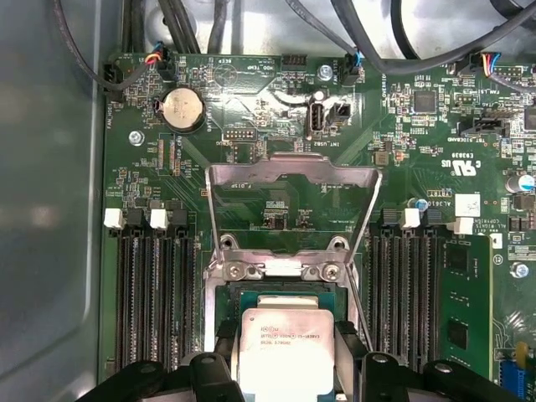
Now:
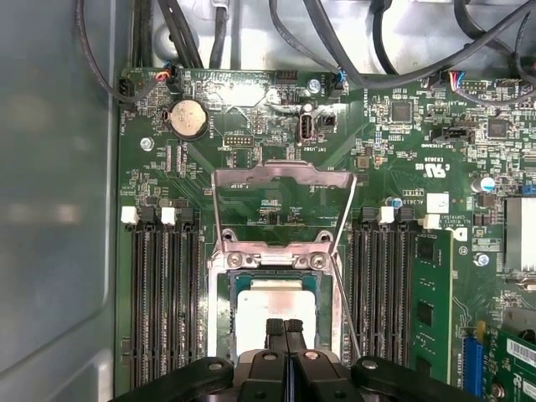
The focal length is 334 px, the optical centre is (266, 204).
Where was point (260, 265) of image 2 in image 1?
[264, 276]
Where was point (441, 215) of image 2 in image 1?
[474, 219]
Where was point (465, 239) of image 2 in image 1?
[500, 246]
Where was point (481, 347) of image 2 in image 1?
[524, 372]
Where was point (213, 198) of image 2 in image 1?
[209, 198]
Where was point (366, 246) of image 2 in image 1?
[386, 254]
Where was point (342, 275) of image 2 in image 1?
[358, 287]
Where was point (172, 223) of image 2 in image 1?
[163, 227]
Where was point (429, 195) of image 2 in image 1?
[457, 196]
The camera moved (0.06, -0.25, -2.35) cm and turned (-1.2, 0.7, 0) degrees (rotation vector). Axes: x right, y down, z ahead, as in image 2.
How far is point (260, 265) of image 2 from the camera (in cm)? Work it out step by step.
Match in image 1: (264, 276)
Lens distortion: small
With the camera's turn undone = (264, 276) rotated by (1.2, -0.7, 0) degrees = (260, 269)
Shift in y = 269 - 265 = 4 px, too small to triangulate
Estimated depth ≈ 18.5 cm
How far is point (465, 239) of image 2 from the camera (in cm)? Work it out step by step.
Match in image 1: (500, 246)
Lens distortion: small
With the camera's turn undone = (500, 246) rotated by (1.2, -0.7, 0) degrees = (493, 239)
Shift in x = 493 - 465 = 28 px
Pixels from centre = 493 - 266 = 227 px
Depth = (focal length × move right - pixels from centre × move ahead) / shift = (334 × 0.06 - 227 × (-2.35)) / 28 = (20.04 - (-533.45)) / 28 = 553.49 / 28 = 19.8 cm
